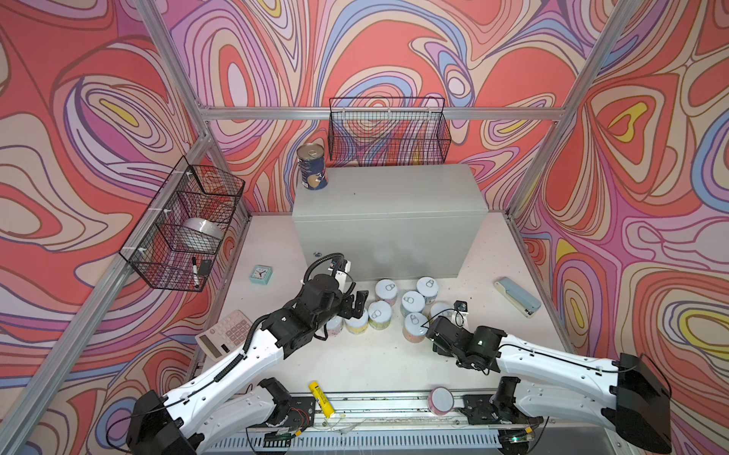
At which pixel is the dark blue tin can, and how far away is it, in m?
(311, 156), 0.734 m
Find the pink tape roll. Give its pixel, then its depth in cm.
(441, 400), 72.8 cm
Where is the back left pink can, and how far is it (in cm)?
(386, 289), 92.9 cm
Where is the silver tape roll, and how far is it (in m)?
(201, 234), 0.713 m
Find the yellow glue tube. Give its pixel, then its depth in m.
(328, 410), 0.739 m
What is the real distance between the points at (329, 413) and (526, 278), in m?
0.822
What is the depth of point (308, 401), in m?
0.759
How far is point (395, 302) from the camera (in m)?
0.958
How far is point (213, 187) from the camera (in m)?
0.996
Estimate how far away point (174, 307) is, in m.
0.814
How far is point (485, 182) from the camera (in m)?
1.174
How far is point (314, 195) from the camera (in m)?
0.803
